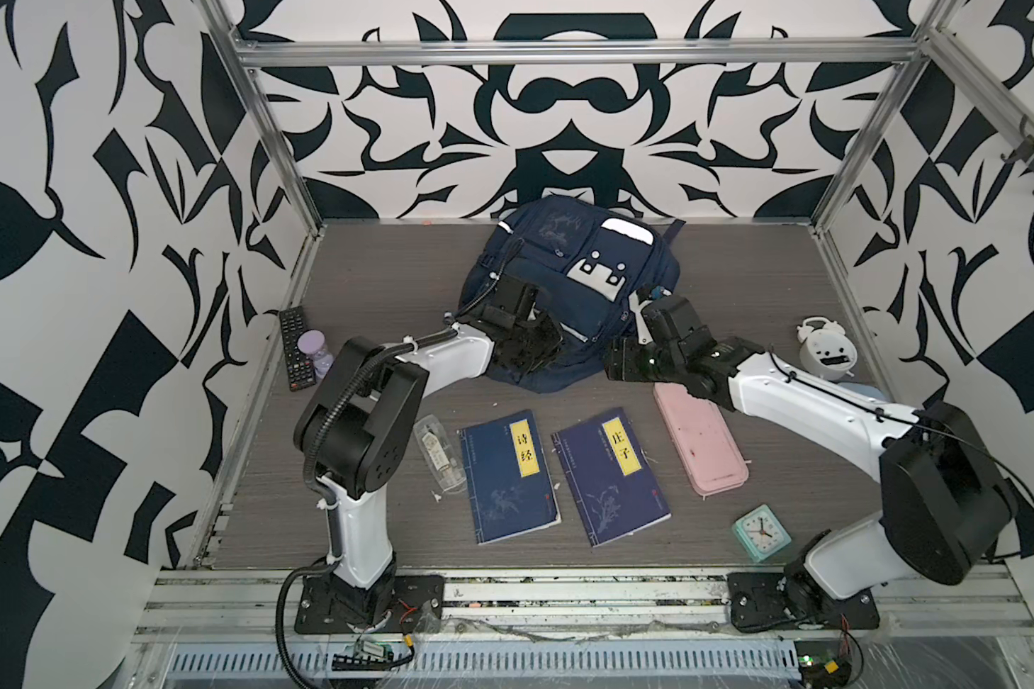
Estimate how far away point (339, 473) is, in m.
0.51
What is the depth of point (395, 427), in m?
0.51
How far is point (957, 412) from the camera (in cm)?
47.3
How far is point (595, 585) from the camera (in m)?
0.78
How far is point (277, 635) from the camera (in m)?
0.70
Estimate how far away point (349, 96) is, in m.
1.04
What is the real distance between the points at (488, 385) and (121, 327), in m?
0.54
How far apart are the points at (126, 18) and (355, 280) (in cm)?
56.5
